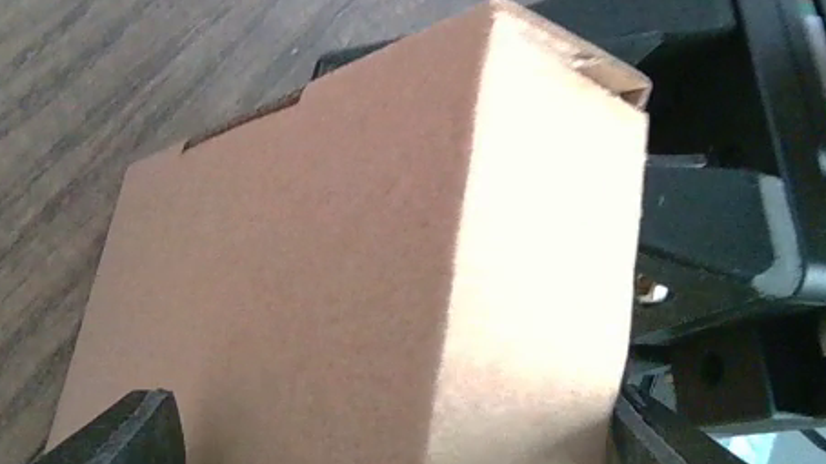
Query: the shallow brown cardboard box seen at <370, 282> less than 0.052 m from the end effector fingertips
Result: yes
